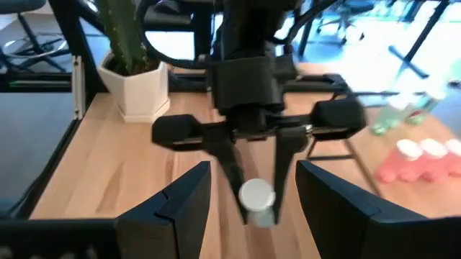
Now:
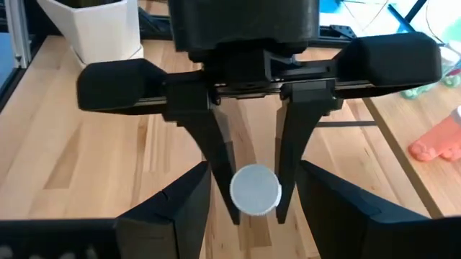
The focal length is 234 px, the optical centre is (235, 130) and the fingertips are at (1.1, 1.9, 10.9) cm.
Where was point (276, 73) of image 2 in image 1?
[269, 122]
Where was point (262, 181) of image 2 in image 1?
[262, 188]
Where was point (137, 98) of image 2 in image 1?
[185, 138]
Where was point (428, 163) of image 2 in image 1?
[391, 184]
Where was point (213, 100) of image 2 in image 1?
[231, 139]
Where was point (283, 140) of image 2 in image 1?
[276, 165]
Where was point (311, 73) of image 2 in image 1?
[291, 122]
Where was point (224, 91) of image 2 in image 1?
[238, 134]
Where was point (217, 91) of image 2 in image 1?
[234, 134]
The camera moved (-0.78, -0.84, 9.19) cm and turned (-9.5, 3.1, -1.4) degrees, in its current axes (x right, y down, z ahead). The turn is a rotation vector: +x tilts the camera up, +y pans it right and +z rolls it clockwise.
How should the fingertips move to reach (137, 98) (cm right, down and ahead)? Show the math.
Match in image 1: (185, 138)
Lens distortion: small
Corrected for the turn = (185, 138) rotated by (9.5, -3.1, 1.4) degrees = (171, 97)
Parallax in x = 171 − 137 = 34 px
Pixels from centre = 171 − 235 = -64 px
Depth = (focal length × move right − pixels from centre × move ahead) / parallax = (234 × (-0.78) − (-64) × 9.19) / 34 = (-182.52 − (-588.16)) / 34 = 405.64 / 34 = 11.9 cm
Right of the camera = (x − centre x) × depth / focal length = (137 − 235) × 11.9 / 234 = -5.0 cm
Down from the camera = (y − centre y) × depth / focal length = (98 − 130) × 11.9 / 234 = -1.6 cm
Offset = (right, down, depth) − fingertips = (-5.0, -1.6, 11.9) − (1.1, 1.9, 10.9) = (-6.1, -3.5, 1.0) cm
Between the fingers? no
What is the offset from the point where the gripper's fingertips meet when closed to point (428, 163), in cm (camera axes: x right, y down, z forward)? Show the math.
Match in image 1: (391, 184)
Lens distortion: small
Corrected for the turn = (391, 184) rotated by (9.5, -3.1, 1.4) degrees = (369, 147)
Parallax in x = 369 − 428 = -59 px
Pixels from centre = 369 − 235 = 134 px
Depth = (focal length × move right − pixels from centre × move ahead) / parallax = (234 × (-0.78) − 134 × 9.19) / (-59) = (-182.52 − 1231.46) / (-59) = -1413.98 / (-59) = 24.0 cm
Right of the camera ≈ 20.1 cm
Down from the camera ≈ 3.5 cm
Offset = (right, down, depth) − fingertips = (20.1, 3.5, 24.0) − (1.1, 1.9, 10.9) = (19.0, 1.6, 13.1) cm
Between the fingers? no
